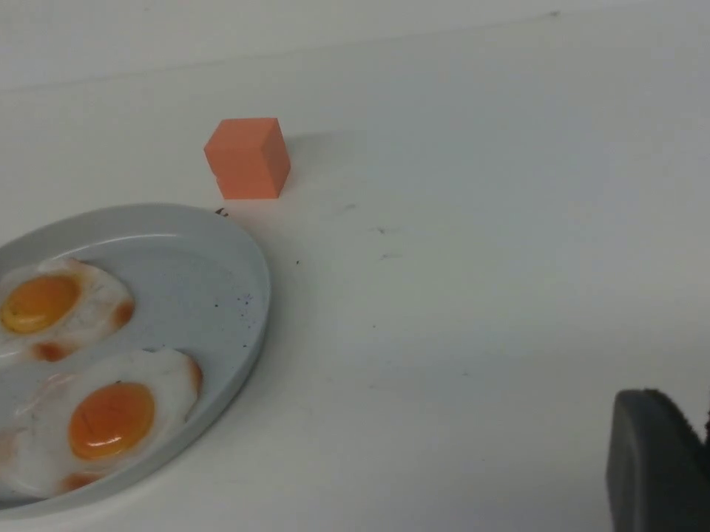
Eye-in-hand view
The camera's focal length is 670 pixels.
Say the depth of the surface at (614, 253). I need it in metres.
0.327 meters.
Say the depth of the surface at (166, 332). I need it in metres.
0.343 meters.
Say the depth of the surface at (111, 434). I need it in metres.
0.292 meters.
